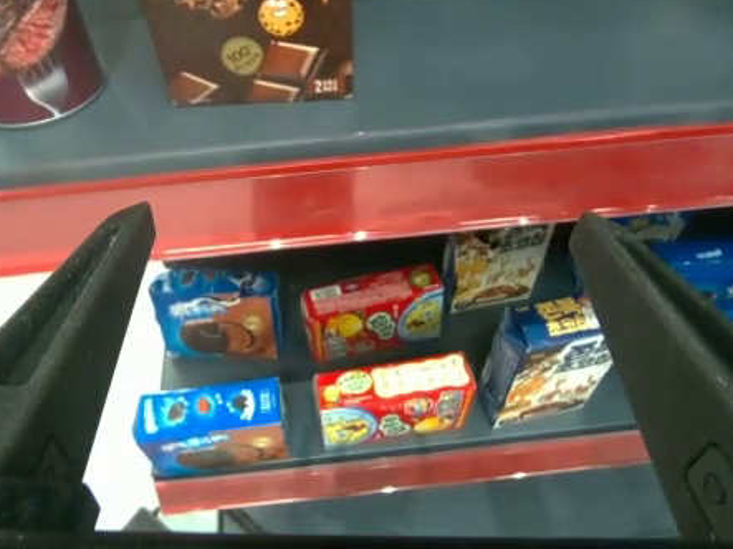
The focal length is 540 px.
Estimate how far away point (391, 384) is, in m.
0.490
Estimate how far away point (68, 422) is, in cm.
8.5
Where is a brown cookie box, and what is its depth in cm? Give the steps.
Pixel: (244, 53)
Endpoints: (150, 29), (350, 27)
Size in pixels = √((350 − 150)² + (29 − 27)²) = 200 px
Real size ≈ 8.6 cm
Distance from the camera = focal length × real size ÷ size in pixels = 540 × 8.6 ÷ 200 = 23.2 cm
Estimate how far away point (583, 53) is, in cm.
28.6
